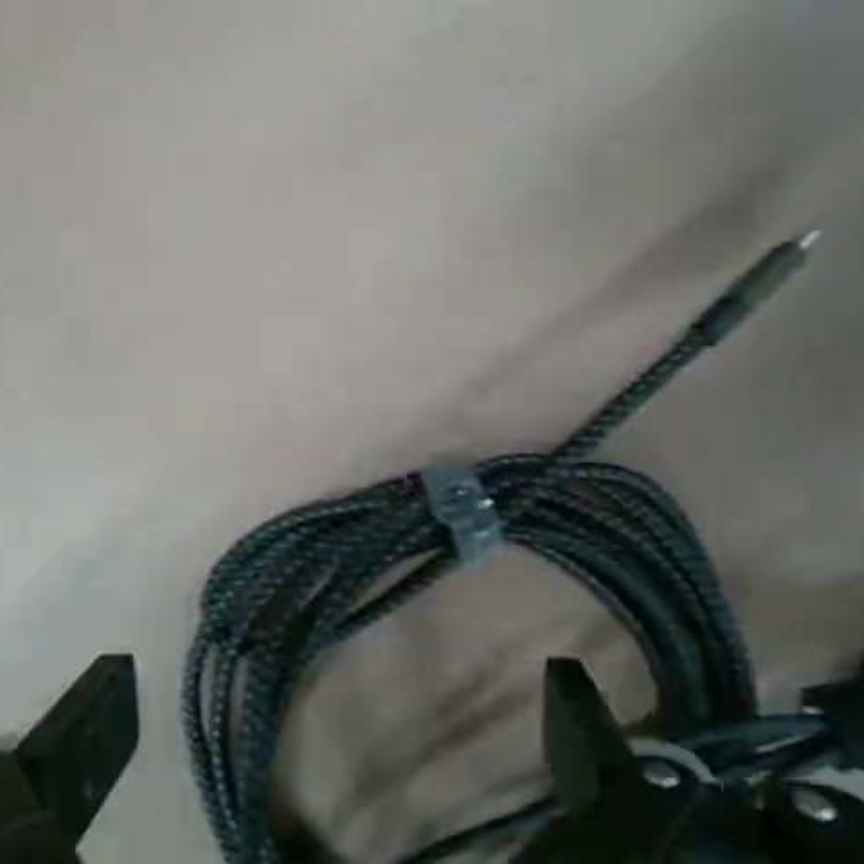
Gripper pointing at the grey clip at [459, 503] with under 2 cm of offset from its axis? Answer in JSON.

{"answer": false}

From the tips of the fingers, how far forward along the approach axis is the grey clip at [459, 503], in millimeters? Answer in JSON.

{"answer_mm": 15}

